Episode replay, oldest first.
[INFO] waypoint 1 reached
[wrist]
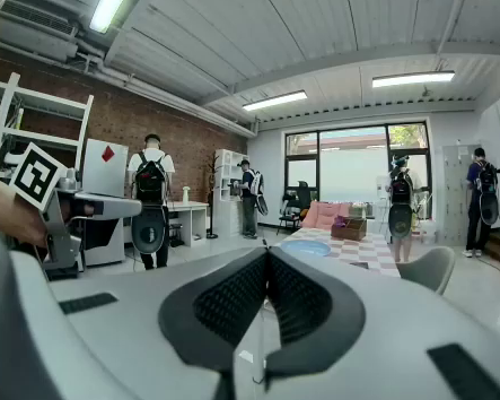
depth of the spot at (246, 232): 3.85m.
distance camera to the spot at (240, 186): 3.58m.
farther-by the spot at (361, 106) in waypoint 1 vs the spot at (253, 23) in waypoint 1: 1.62m.
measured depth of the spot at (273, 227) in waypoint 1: 4.60m.
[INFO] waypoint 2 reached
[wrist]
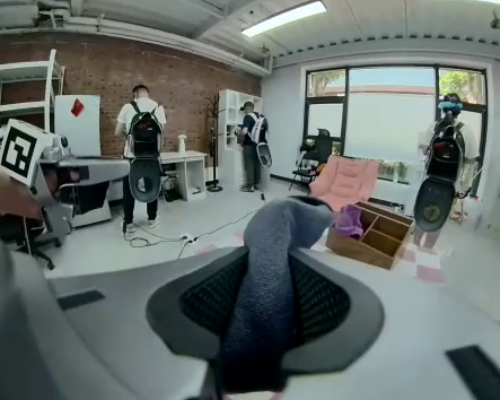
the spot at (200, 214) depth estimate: 2.41m.
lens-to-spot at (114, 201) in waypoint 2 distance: 2.40m.
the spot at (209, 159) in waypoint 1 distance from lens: 3.88m.
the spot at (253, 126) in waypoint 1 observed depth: 4.52m.
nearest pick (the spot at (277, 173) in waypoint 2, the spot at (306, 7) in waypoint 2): The spot at (306, 7) in waypoint 2.
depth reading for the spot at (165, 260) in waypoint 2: 1.55m.
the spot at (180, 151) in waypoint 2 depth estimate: 2.72m.
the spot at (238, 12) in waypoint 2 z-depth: 1.39m.
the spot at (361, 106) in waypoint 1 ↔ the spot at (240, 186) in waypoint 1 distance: 3.25m.
